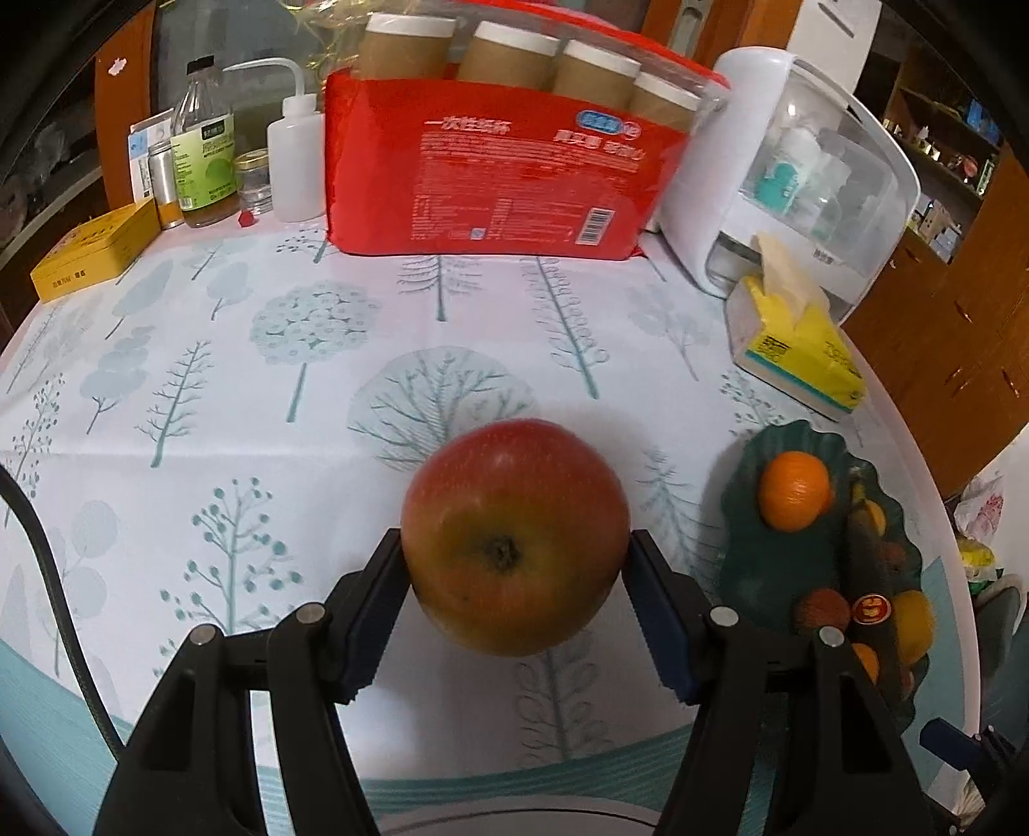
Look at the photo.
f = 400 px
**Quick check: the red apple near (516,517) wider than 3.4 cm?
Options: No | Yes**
Yes

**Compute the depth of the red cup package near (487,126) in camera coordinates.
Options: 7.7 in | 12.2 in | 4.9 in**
7.7 in

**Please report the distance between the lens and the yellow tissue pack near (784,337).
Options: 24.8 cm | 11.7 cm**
24.8 cm

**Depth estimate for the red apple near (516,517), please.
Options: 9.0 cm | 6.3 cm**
9.0 cm

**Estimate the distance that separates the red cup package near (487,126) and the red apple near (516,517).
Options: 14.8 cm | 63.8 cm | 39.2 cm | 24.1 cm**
24.1 cm

